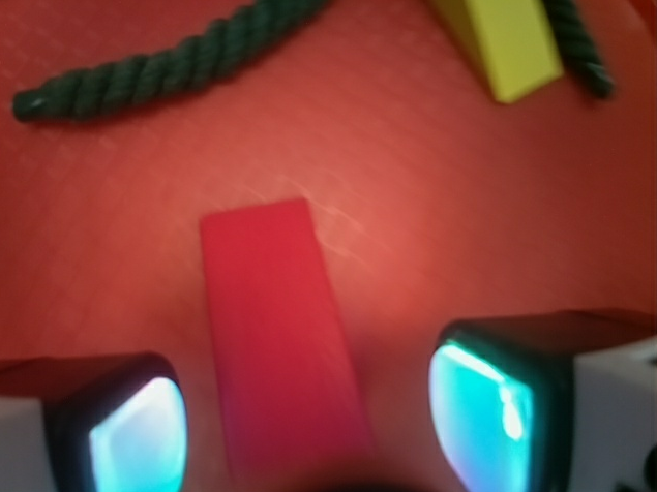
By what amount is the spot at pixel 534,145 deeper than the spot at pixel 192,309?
Estimated 23 mm.

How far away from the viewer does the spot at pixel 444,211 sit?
Around 103 mm.

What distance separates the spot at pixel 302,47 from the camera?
100 mm.

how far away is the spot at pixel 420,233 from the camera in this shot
I'd say 101 mm.

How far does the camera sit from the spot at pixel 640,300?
Depth: 115 mm.

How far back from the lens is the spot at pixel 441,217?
Roughly 103 mm from the viewpoint.

